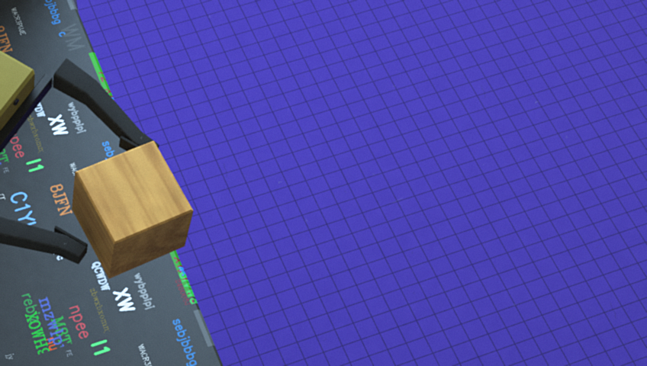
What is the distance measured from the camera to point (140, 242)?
97.8 cm

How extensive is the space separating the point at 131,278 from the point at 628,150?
1.07 metres

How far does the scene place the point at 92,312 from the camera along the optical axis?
46.34 inches

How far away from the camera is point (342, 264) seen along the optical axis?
1971mm

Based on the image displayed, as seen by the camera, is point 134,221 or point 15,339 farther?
point 15,339

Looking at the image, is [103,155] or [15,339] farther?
[103,155]

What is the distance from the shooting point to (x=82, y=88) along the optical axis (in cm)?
102.8

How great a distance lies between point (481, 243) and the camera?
6.544 feet

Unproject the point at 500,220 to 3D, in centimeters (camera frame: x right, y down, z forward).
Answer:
(23.6, 5.0, 201.6)

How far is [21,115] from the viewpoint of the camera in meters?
1.01

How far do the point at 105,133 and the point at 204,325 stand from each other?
207mm

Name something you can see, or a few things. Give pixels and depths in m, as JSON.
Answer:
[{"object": "cube", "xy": [131, 209], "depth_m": 0.971}]

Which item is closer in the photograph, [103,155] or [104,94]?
[104,94]

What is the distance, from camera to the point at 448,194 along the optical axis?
203.9 centimetres

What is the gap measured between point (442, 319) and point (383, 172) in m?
0.24

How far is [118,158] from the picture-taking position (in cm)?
98.5

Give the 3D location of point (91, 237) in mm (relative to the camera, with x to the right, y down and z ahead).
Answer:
(-153, 36, 1004)

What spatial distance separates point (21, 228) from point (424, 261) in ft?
3.47
